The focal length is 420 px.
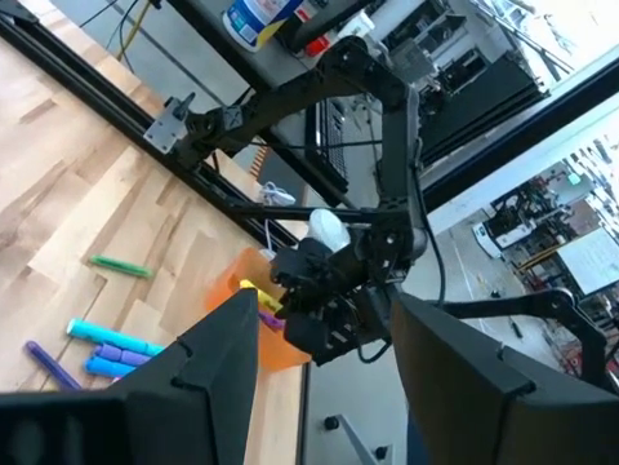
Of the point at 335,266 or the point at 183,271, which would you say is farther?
the point at 183,271

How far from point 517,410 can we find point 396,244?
0.46 meters

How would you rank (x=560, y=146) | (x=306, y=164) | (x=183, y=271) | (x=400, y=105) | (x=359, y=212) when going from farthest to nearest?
(x=560, y=146)
(x=306, y=164)
(x=359, y=212)
(x=183, y=271)
(x=400, y=105)

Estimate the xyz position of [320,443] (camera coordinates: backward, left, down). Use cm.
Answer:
(-180.6, -4.5, 91.7)

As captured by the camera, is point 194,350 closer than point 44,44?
Yes

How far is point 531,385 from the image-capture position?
63 mm

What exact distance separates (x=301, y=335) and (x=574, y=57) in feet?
14.55

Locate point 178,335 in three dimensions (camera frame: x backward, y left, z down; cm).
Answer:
(-57.4, 18.3, 14.3)

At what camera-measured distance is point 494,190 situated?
4051 mm

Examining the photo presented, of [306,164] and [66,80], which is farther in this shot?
[306,164]

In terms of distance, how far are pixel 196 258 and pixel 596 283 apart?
5398 mm

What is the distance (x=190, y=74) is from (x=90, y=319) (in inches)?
81.87

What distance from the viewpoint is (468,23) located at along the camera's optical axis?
4635 mm

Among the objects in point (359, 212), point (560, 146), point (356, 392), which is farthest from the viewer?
point (560, 146)

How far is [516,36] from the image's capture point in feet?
14.24

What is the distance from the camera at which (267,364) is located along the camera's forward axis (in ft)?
2.19

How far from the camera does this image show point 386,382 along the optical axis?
2467 millimetres

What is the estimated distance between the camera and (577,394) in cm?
6.2

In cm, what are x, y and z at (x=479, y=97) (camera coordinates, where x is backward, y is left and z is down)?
(-372.2, -148.1, -118.2)

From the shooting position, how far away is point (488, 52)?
14.988 ft

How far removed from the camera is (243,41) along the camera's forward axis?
35.66 inches

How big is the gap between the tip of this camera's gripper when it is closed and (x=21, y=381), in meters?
0.43

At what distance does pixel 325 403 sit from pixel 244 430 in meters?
2.04

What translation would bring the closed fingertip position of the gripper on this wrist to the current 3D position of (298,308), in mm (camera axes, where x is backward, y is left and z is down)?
(-499, 23, 90)

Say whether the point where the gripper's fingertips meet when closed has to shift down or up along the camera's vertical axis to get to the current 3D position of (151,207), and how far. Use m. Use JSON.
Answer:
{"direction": "up", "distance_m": 0.061}

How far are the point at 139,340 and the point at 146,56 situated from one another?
194.4cm

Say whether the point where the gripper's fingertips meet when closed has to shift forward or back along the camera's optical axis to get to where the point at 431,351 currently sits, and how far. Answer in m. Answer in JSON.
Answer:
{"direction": "back", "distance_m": 0.026}
